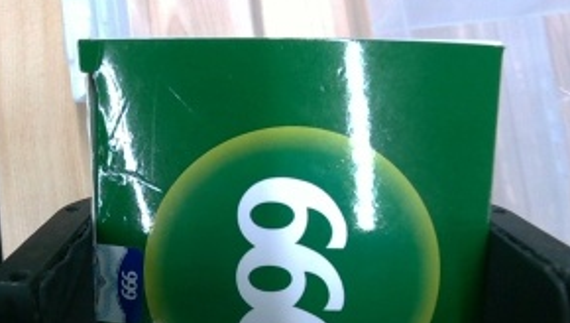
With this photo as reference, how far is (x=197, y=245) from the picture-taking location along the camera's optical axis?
0.251ft

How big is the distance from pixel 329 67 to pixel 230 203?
0.03 meters

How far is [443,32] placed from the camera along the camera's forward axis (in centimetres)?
32.3

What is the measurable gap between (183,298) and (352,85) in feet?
0.16

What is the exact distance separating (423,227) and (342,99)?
0.090 ft

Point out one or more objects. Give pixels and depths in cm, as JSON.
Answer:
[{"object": "box", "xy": [295, 241], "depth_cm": 7.8}]

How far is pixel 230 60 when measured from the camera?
0.08 m

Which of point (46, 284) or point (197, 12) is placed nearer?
point (46, 284)

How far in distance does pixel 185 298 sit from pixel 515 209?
0.984ft

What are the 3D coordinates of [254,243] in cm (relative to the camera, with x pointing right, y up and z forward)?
(-0.6, -1.5, 7.7)

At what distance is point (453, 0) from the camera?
1.073 ft

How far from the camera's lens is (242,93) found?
0.08m

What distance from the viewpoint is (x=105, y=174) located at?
76 millimetres

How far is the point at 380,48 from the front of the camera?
3.06 inches

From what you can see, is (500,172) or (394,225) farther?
(500,172)

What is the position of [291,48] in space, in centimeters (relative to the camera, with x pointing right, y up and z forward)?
(0.1, 2.0, 7.6)

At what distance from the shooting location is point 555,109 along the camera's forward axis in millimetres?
331

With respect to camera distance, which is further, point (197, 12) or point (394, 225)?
point (197, 12)
